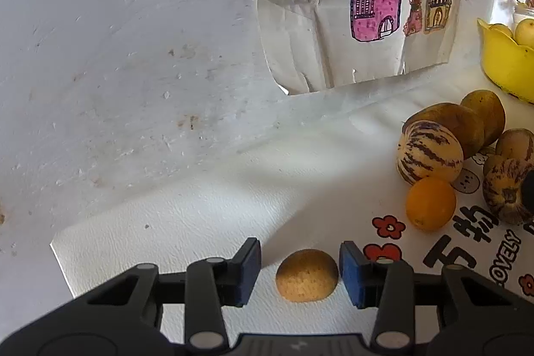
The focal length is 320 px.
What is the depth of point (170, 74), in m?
0.180
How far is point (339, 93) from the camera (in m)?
0.297
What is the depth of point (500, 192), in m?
0.197
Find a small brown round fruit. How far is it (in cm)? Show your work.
Position in the image: (306, 275)
Opposite edges: (304, 249), (309, 302)
Apparent span = √((309 − 304)² + (302 − 249)²) = 53 px
True span ≈ 2.5 cm
Distance = focal length × true span / apparent span = 320 × 2.5 / 53 = 15.1 cm
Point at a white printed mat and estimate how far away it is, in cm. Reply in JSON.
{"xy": [194, 217], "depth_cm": 18.6}
